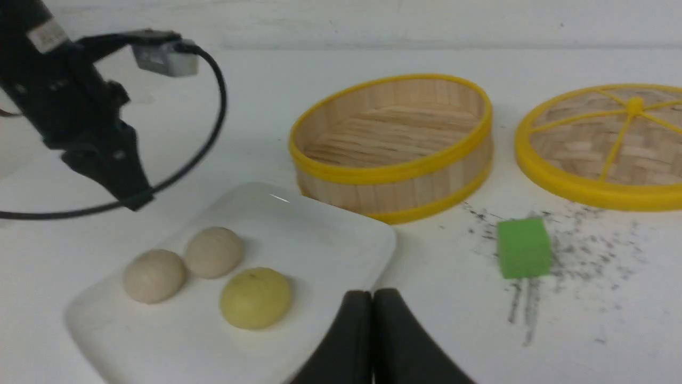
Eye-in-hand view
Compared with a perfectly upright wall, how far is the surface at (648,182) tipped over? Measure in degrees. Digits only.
79
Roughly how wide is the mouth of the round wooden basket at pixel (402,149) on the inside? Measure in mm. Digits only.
209
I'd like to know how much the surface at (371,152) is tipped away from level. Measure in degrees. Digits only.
2
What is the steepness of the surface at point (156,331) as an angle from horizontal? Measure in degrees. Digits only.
1
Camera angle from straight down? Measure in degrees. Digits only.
57
